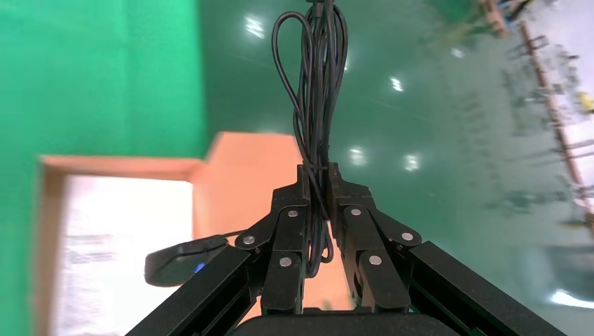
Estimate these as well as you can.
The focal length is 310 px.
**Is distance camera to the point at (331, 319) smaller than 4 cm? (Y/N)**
N

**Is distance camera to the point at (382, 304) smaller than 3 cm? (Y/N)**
N

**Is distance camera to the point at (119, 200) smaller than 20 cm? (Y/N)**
N

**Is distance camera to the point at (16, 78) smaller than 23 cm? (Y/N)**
N

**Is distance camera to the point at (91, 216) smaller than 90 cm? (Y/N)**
Y

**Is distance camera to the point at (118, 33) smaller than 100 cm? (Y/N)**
Y

